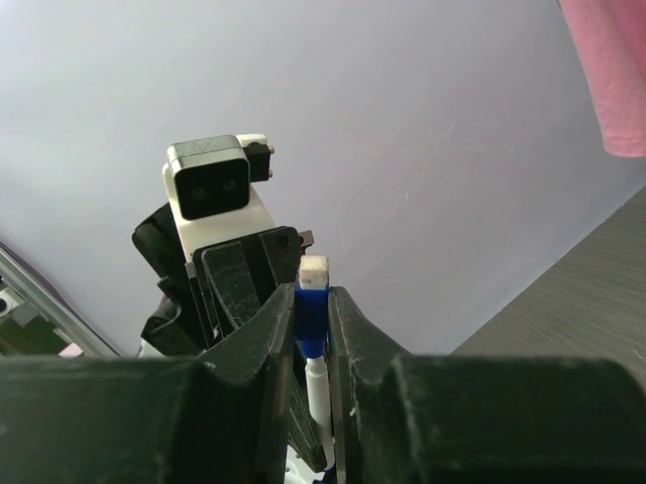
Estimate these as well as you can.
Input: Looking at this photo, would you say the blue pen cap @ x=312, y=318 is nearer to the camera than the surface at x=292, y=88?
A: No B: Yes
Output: B: Yes
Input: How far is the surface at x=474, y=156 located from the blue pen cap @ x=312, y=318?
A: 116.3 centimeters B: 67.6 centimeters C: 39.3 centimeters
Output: B: 67.6 centimeters
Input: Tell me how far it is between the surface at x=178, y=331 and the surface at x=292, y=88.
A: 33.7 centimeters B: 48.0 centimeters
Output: B: 48.0 centimeters
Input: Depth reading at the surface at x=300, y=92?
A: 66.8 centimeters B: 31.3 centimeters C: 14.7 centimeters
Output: A: 66.8 centimeters
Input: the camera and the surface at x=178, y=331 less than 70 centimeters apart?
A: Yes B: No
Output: A: Yes
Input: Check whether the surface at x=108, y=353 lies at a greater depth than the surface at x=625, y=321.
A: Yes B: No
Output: A: Yes
